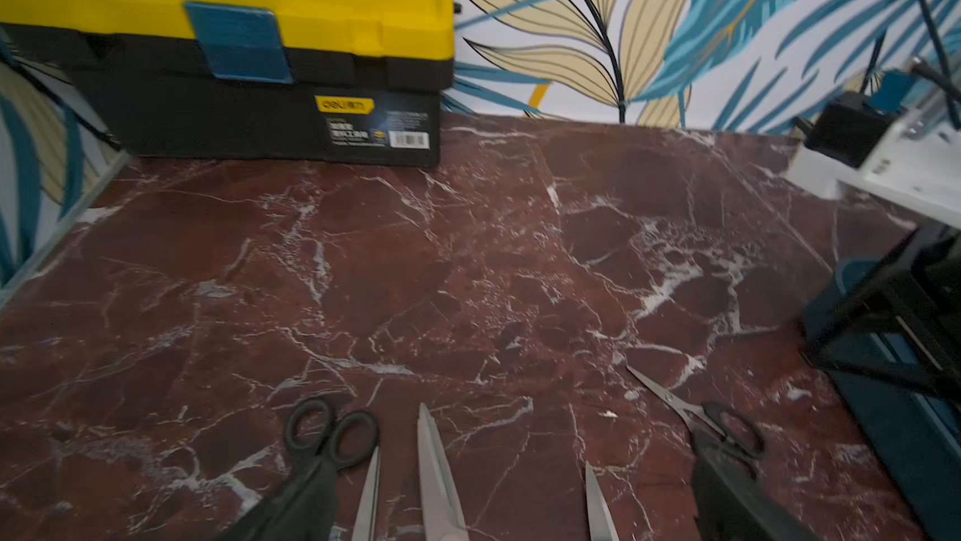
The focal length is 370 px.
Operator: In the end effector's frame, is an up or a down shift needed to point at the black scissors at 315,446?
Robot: Down.
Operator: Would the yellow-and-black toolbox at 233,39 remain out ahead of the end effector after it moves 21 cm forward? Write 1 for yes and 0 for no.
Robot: 1
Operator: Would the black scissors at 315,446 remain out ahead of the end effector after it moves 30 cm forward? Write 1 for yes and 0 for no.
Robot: 0
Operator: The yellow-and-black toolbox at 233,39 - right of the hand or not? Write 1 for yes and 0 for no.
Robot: 0
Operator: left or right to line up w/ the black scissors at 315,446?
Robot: Left.
